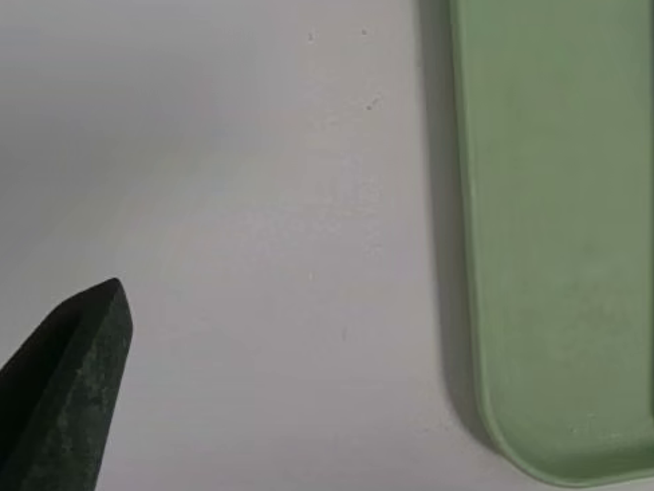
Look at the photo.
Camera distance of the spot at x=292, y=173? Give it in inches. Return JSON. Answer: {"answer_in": 9.7}
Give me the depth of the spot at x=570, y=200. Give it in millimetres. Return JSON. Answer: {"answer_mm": 258}
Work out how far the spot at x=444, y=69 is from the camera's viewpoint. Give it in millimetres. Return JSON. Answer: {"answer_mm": 253}
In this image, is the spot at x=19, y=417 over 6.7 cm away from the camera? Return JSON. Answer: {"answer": true}
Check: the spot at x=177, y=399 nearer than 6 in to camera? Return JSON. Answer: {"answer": false}
